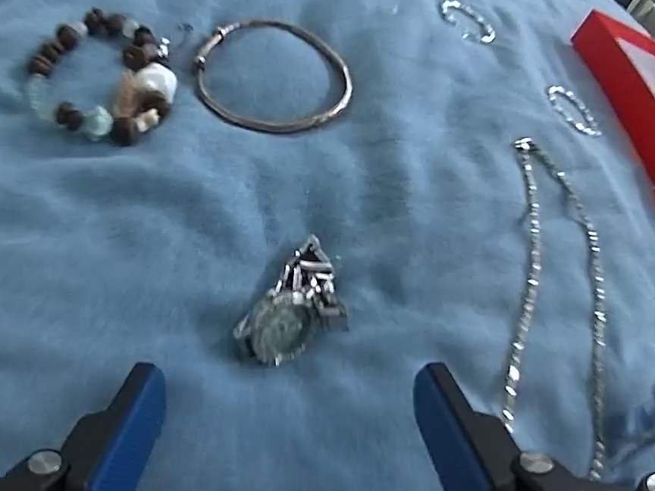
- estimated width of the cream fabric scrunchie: Not in the image
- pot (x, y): No pot in view
